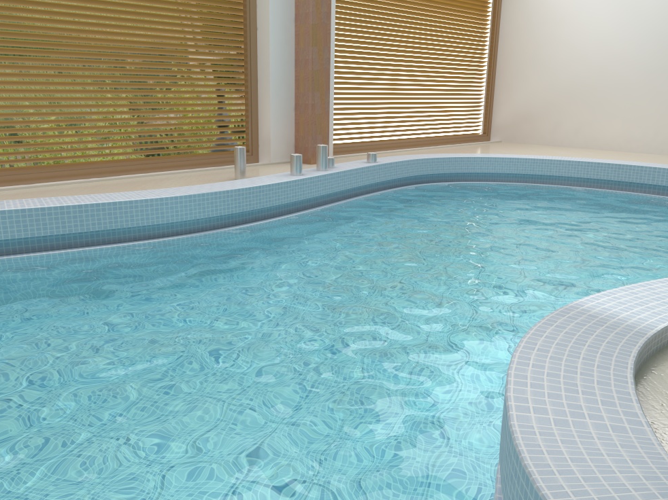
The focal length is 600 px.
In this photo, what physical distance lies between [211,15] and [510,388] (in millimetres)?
6158

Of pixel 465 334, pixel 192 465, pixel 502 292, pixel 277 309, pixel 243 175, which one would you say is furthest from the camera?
pixel 243 175

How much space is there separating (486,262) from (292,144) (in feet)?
12.4

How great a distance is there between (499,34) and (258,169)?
6031 millimetres

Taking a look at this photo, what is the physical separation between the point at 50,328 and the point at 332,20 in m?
5.67

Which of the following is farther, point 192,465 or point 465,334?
point 465,334

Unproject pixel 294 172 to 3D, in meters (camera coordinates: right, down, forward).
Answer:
(-0.38, -0.73, 5.71)

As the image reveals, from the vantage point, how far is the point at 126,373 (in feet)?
8.14

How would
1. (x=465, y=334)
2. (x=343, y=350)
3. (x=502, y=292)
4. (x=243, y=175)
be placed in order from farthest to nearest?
(x=243, y=175)
(x=502, y=292)
(x=465, y=334)
(x=343, y=350)

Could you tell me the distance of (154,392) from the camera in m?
2.33

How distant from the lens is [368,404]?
2273 millimetres

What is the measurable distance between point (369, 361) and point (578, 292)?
1631 millimetres

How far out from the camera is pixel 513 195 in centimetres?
684

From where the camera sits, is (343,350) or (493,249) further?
(493,249)

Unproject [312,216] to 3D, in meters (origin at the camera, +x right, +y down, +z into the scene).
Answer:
(-0.20, -0.31, 5.57)

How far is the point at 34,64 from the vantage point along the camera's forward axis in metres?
13.2

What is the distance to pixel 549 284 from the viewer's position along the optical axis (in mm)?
3719

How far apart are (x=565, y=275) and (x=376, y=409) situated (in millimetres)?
2192

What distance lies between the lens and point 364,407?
88.5 inches

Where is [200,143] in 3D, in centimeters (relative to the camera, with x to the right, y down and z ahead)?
(-154, -124, 695)

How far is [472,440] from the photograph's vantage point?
6.73 ft

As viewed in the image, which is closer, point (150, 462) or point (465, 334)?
point (150, 462)

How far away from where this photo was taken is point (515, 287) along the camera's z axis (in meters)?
3.66
